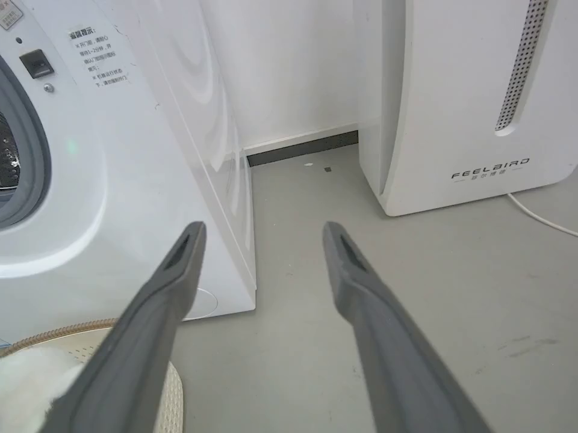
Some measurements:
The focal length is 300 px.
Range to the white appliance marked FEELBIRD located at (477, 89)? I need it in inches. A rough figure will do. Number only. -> 18
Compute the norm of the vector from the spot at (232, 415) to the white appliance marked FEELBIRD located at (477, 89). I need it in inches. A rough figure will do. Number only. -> 24
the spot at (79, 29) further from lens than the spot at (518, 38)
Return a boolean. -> False
